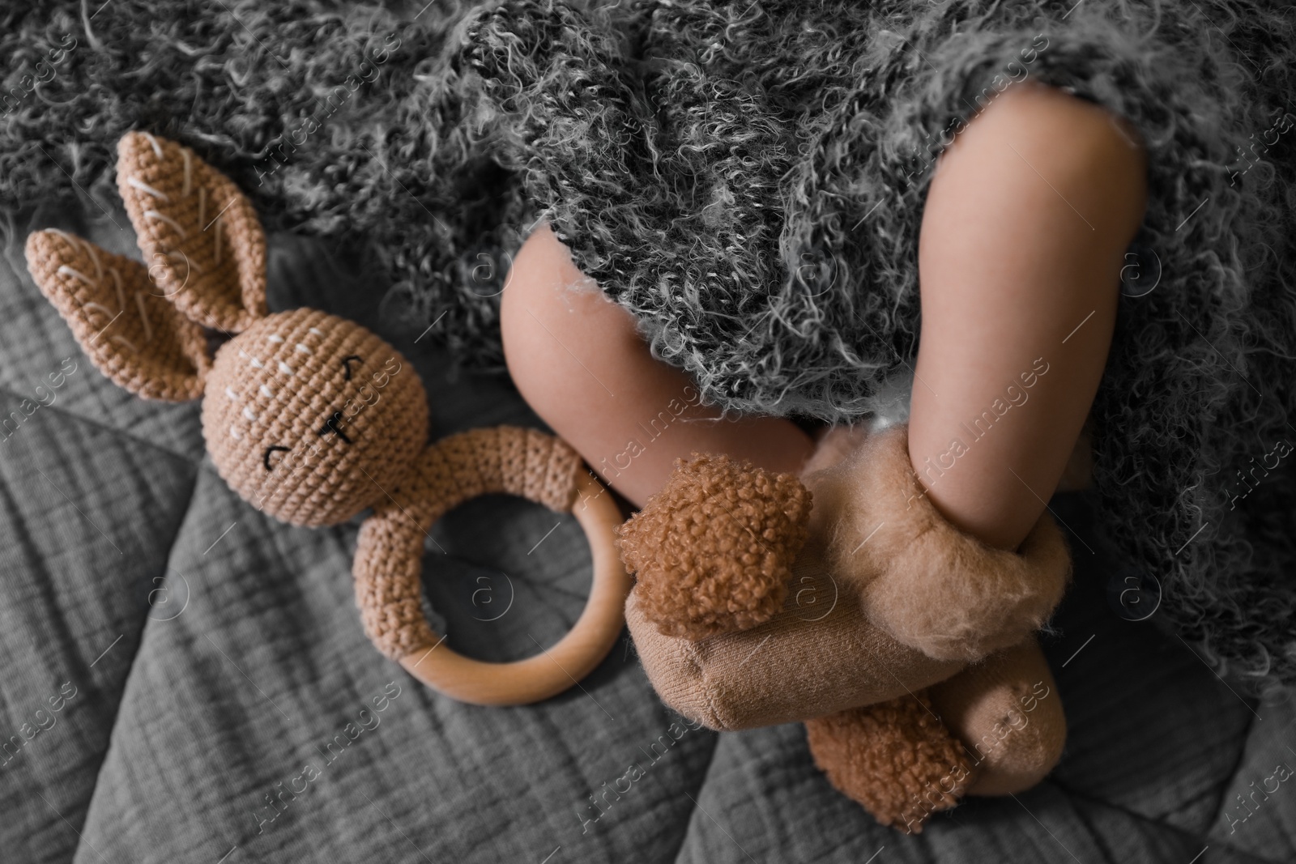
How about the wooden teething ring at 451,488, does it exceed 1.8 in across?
yes

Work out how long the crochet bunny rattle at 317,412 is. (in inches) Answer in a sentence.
The span of the crochet bunny rattle at 317,412 along its longest direction is 7.0 in.

